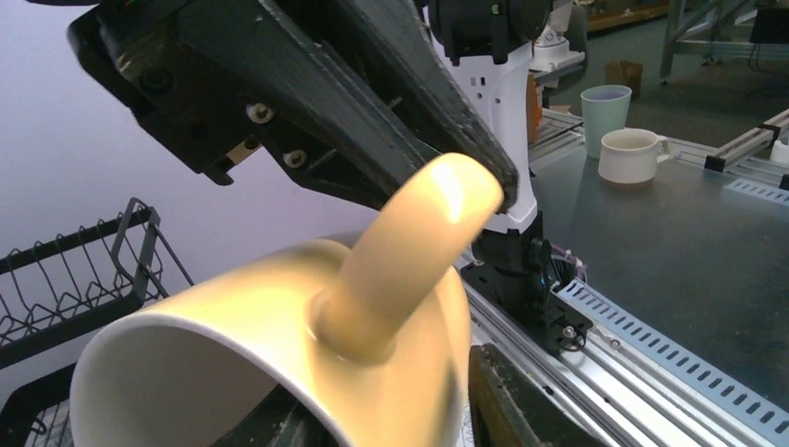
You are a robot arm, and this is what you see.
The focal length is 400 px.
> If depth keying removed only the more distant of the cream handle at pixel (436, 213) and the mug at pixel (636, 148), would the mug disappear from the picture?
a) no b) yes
b)
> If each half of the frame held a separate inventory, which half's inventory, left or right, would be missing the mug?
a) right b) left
b)
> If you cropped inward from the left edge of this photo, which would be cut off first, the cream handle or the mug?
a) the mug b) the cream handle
b)
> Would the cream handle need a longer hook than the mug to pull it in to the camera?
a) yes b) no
b)
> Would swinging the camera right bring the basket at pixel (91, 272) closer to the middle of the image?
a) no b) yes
a)
